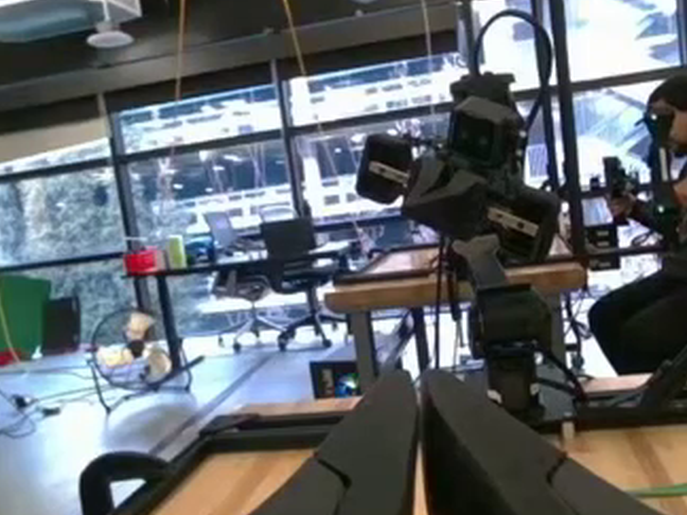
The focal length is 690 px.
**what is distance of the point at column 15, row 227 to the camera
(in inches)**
206.2 in

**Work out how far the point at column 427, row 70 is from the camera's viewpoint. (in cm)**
475.1 cm

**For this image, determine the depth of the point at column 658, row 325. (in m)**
2.081 m

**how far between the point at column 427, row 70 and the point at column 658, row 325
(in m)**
3.080 m

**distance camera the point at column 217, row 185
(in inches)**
197.9 in

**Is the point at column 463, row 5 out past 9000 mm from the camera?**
no

